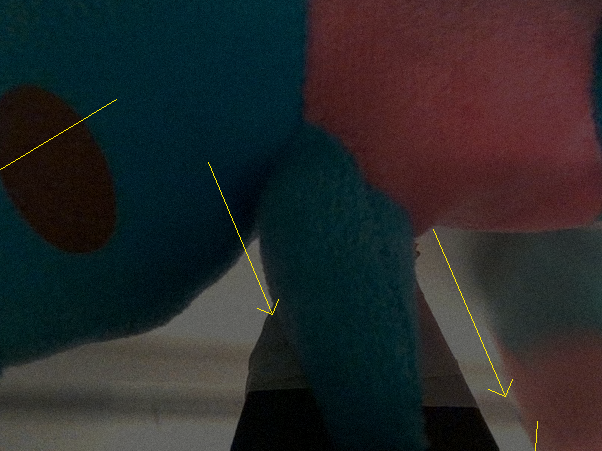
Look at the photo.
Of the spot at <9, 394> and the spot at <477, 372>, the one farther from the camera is the spot at <477, 372>.
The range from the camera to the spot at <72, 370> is one hundred eighty-seven millimetres.
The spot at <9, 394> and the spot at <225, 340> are eighty-six millimetres apart.
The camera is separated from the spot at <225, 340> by one hundred ninety-four millimetres.
